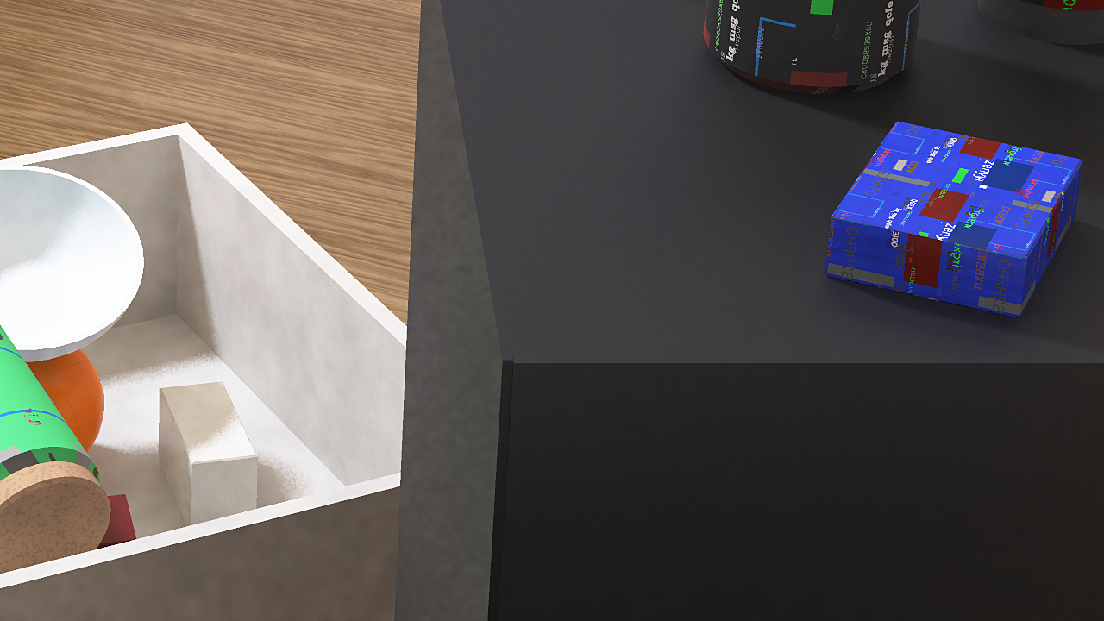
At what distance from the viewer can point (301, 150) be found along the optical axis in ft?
14.445

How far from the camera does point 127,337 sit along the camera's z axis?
2.134 m

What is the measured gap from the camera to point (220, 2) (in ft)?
15.626

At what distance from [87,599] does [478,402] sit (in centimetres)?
44.4

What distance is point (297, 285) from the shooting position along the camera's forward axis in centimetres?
200.6

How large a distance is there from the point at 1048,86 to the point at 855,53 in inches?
3.34

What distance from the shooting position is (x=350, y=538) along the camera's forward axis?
178.4 centimetres

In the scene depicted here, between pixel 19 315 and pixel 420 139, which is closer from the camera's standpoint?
pixel 420 139

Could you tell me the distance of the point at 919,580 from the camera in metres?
1.299

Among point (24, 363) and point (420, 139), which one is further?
point (24, 363)

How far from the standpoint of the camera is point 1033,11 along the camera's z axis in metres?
1.491

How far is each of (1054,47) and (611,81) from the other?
0.187 metres

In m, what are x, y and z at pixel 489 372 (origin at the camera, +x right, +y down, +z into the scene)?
(-0.022, 0.021, 1.288)

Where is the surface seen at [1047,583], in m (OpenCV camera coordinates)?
(0.175, 0.096, 1.305)

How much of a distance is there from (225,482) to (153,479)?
72 mm

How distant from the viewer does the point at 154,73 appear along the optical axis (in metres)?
4.565

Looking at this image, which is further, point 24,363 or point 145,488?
point 145,488

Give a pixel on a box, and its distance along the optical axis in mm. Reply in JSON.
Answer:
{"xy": [954, 219], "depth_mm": 1297}
